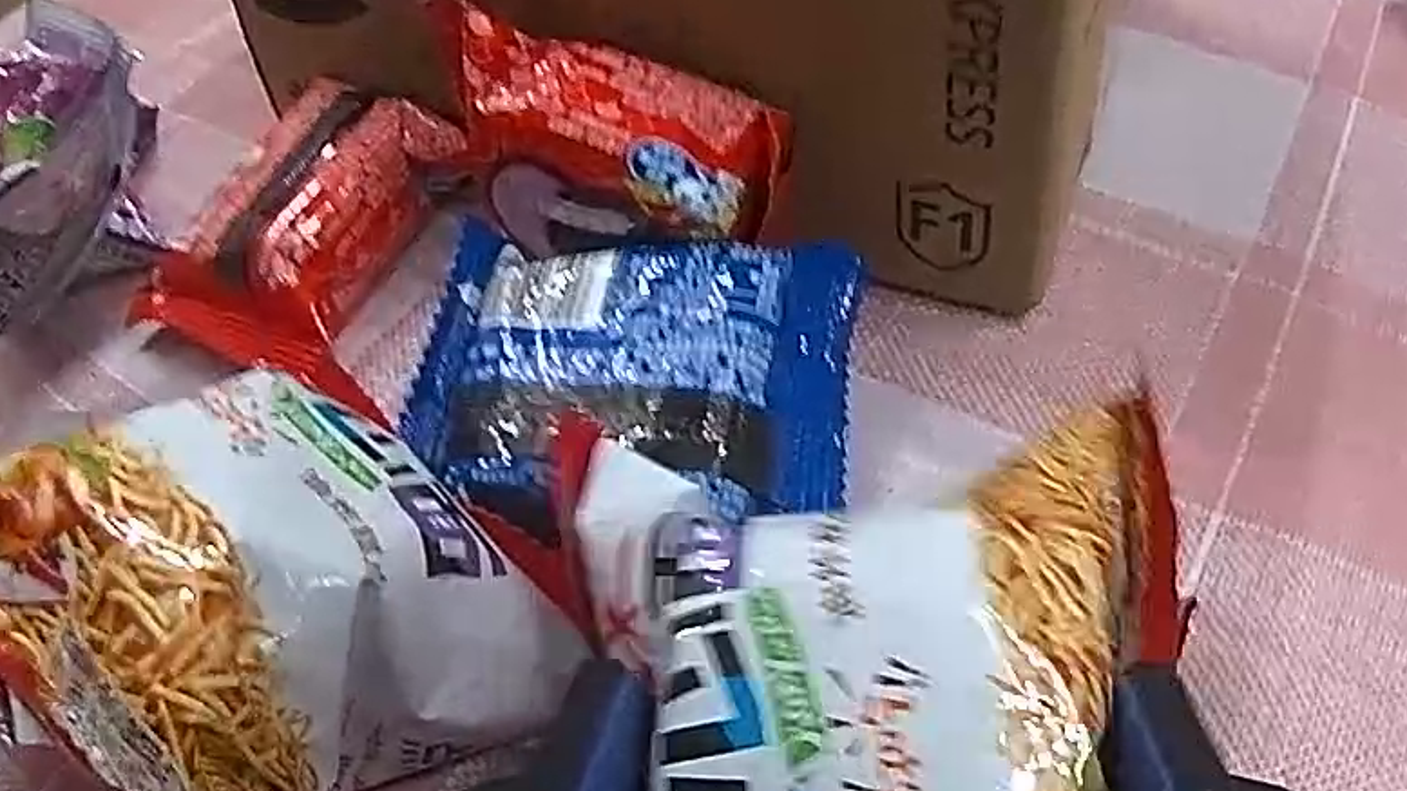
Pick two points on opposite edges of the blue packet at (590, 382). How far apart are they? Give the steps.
True size ≈ 7.3 cm
Endpoints: (415, 376), (849, 392)
Size in pixels = √((849 - 415)² + (392 - 376)²) = 434 px
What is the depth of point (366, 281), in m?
0.212
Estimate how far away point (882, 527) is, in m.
0.122
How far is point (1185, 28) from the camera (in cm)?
28.6
